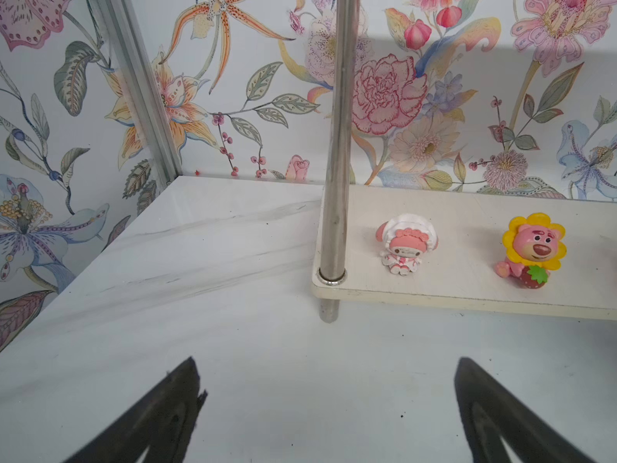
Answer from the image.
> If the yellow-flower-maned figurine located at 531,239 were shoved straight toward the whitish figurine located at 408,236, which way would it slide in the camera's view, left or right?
Left
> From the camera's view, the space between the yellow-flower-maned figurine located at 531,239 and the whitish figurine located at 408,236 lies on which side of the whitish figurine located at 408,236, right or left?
Right
